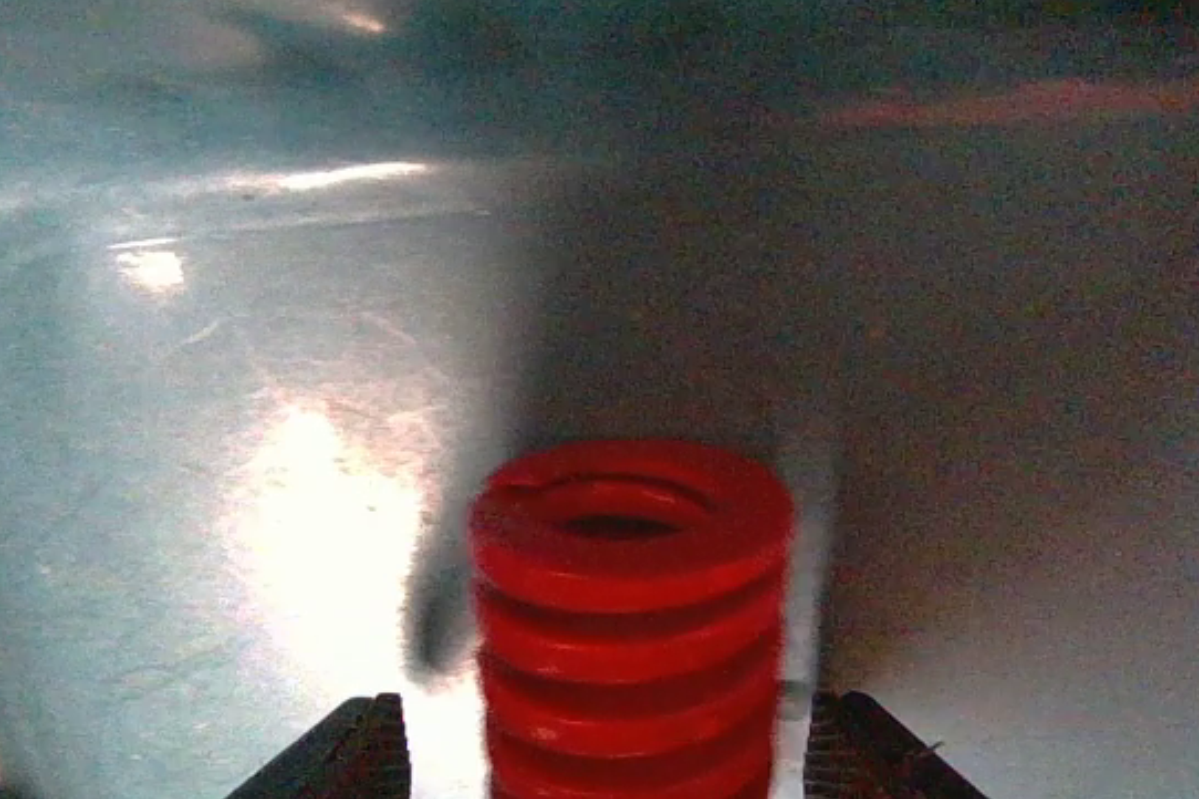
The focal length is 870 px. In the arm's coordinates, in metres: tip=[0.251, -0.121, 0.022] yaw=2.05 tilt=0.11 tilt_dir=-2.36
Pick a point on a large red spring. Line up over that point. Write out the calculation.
Large red spring: at (631, 667)
Going straight down, the gripper lands at: (603, 736)
Offset right in the image ~ 0.004 m
Offset up in the image ~ 0.021 m
Image right, in the arm's axes = (cos(yaw), sin(yaw)) = (cos(2.05), sin(2.05)) = (-0.461, 0.887)
Image up, in the arm's axes = (-sin(yaw), cos(yaw)) = (-0.887, -0.461)
Move = offset right * image right + offset up * image up = 0.004 * (-0.461, 0.887) + 0.021 * (-0.887, -0.461) = (-0.020, -0.006) m
New position = tip + move = (0.251, -0.121) + (-0.020, -0.006) = (0.231, -0.127) m
Length of the move = sqrt((-0.020)**2 + (-0.006)**2) = 0.021 m
Lined up before the move (within 0.02 m)? 0.021 >= 0.02, so no
